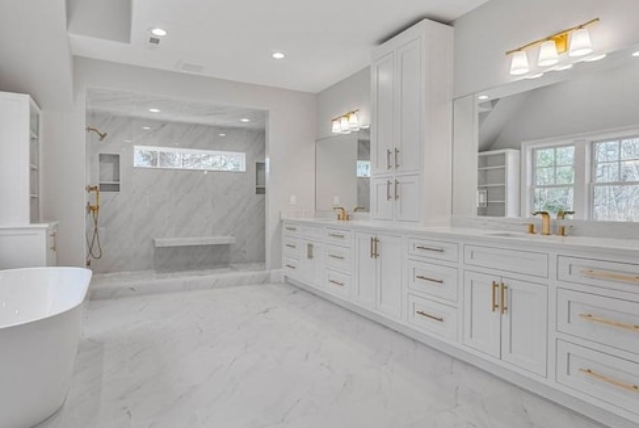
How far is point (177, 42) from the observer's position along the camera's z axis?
3857 millimetres

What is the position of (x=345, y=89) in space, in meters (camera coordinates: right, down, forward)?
(0.34, -1.61, 5.01)

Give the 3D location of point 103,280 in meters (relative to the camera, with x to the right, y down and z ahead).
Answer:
(-2.93, 0.89, 5.23)

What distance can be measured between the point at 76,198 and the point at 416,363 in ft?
12.6

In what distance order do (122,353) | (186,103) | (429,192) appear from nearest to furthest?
(122,353)
(429,192)
(186,103)

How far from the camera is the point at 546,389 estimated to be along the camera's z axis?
2.27 meters

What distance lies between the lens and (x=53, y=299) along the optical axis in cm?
291

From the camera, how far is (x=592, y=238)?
8.29ft

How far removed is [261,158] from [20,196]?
4.16 metres

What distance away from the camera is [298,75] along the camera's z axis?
4862mm

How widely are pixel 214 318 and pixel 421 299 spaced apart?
6.35ft

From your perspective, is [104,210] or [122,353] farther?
[104,210]

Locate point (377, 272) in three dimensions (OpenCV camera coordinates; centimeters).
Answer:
(52, 53, 359)

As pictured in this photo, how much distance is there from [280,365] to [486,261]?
5.03 ft

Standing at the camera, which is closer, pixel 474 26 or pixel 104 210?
pixel 474 26

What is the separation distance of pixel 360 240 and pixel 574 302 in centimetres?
199

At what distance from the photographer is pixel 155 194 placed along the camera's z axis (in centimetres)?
629

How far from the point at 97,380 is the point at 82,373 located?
171mm

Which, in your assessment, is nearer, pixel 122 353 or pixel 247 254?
pixel 122 353

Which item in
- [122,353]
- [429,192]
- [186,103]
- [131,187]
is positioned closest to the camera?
[122,353]

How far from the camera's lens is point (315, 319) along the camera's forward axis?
12.3ft

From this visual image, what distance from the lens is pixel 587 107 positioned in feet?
8.60

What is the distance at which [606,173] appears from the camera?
8.19ft
